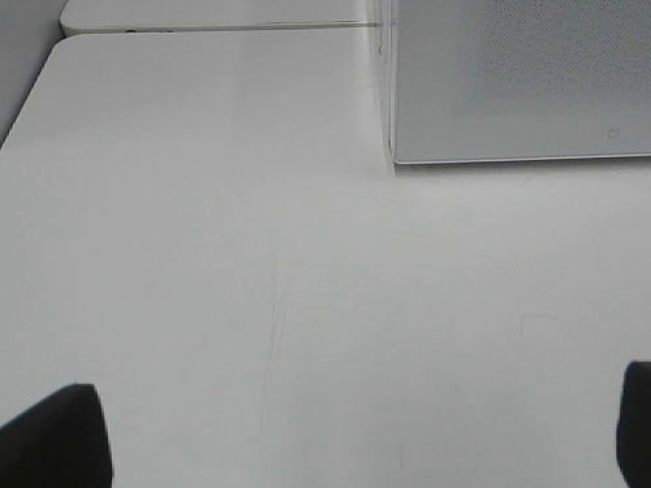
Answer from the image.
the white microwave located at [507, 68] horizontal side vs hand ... Right
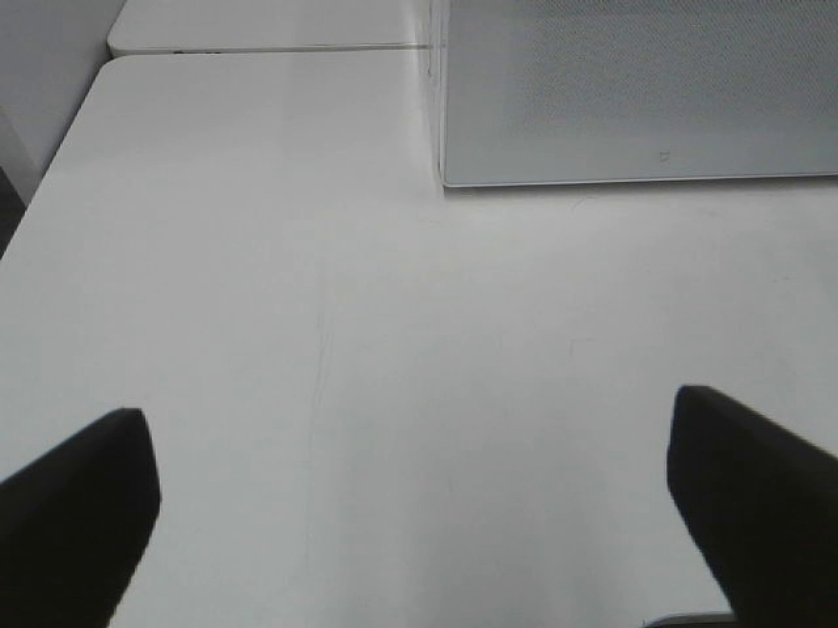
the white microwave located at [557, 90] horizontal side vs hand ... Right
